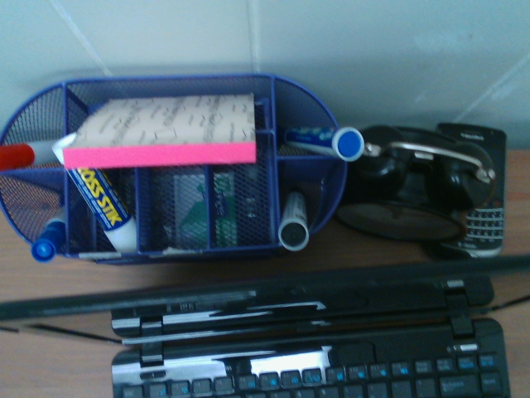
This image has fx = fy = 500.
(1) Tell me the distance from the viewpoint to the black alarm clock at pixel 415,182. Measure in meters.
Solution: The depth is 0.312 meters.
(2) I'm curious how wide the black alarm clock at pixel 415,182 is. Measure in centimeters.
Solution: Probably around 8.4 centimeters.
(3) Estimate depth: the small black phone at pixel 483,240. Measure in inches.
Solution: 15.0 inches.
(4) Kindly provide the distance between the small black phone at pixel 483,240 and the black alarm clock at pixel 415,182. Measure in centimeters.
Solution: Around 10.7 centimeters.
